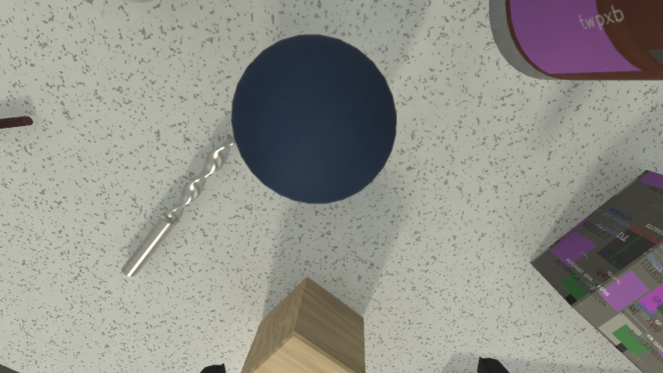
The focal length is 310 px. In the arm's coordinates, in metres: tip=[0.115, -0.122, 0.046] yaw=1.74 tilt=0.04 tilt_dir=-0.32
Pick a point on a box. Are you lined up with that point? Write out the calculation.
Box: at (656, 284)
Where the gripper would land: (354, 291)
Error right in the picture ≈ 0.128 m
Error up in the picture ≈ 0.030 m
Picture right, in the arm's axes = (cos(yaw), sin(yaw)) = (cos(1.74), sin(1.74)) = (-0.168, 0.986)
Picture up, in the arm's axes = (-sin(yaw), cos(yaw)) = (-0.986, -0.168)
Move = error right * picture right + error up * picture up = 0.128 * (-0.168, 0.986) + 0.030 * (-0.986, -0.168) = (-0.051, 0.121) m
Target = tip + move = (0.115, -0.122) + (-0.051, 0.121) = (0.064, -0.001) m
Distance to move = sqrt((-0.051)^2 + 0.121^2) = 0.131 m
Lined up (within 0.02 m)? 0.131 >= 0.02, so no
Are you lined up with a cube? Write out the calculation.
Cube: at (306, 352)
Where the gripper would land: (354, 291)
Error right in the picture ≈ -0.020 m
Error up in the picture ≈ -0.001 m
Picture right, in the arm's axes = (cos(yaw), sin(yaw)) = (cos(1.74), sin(1.74)) = (-0.168, 0.986)
Picture up, in the arm's axes = (-sin(yaw), cos(yaw)) = (-0.986, -0.168)
Move = error right * picture right + error up * picture up = -0.020 * (-0.168, 0.986) + (-0.001) * (-0.986, -0.168) = (0.004, -0.020) m
Target = tip + move = (0.115, -0.122) + (0.004, -0.020) = (0.119, -0.142) m
Distance to move = sqrt(0.004^2 + (-0.020)^2) = 0.02040 m
Lined up (within 0.02 m)? 0.02040 >= 0.02, so no
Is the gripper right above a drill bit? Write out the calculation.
Drill bit: at (177, 211)
Where the gripper would land: (354, 291)
Error right in the picture ≈ -0.084 m
Error up in the picture ≈ 0.051 m
Picture right, in the arm's axes = (cos(yaw), sin(yaw)) = (cos(1.74), sin(1.74)) = (-0.168, 0.986)
Picture up, in the arm's axes = (-sin(yaw), cos(yaw)) = (-0.986, -0.168)
Move = error right * picture right + error up * picture up = -0.084 * (-0.168, 0.986) + 0.051 * (-0.986, -0.168) = (-0.036, -0.091) m
Target = tip + move = (0.115, -0.122) + (-0.036, -0.091) = (0.079, -0.213) m
Distance to move = sqrt((-0.036)^2 + (-0.091)^2) = 0.098 m
Lined up (within 0.02 m)? 0.098 >= 0.02, so no
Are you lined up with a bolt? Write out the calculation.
Bolt: at (11, 123)
Where the gripper would land: (354, 291)
Error right in the picture ≈ -0.145 m
Error up in the picture ≈ 0.092 m
Picture right, in the arm's axes = (cos(yaw), sin(yaw)) = (cos(1.74), sin(1.74)) = (-0.168, 0.986)
Picture up, in the arm's axes = (-sin(yaw), cos(yaw)) = (-0.986, -0.168)
Move = error right * picture right + error up * picture up = -0.145 * (-0.168, 0.986) + 0.092 * (-0.986, -0.168) = (-0.066, -0.158) m
Target = tip + move = (0.115, -0.122) + (-0.066, -0.158) = (0.049, -0.280) m
Distance to move = sqrt((-0.066)^2 + (-0.158)^2) = 0.171 m
Lined up (within 0.02 m)? 0.171 >= 0.02, so no
